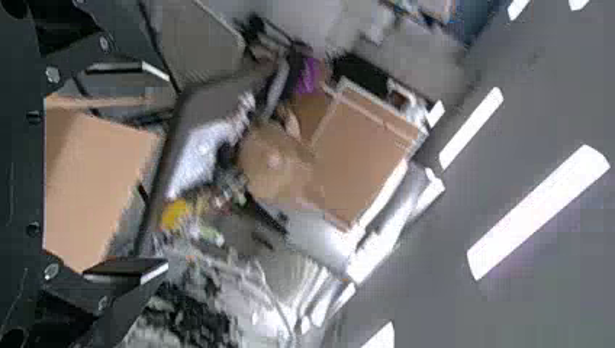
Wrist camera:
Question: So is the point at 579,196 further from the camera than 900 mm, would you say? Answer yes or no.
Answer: Yes

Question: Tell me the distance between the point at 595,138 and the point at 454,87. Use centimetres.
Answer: 316.0 cm

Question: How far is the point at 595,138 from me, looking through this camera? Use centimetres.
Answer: 215.6 cm

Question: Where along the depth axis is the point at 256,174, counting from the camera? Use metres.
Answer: 1.411 m

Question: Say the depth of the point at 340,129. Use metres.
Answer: 3.000 m

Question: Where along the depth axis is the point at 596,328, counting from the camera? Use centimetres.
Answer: 156.7 cm

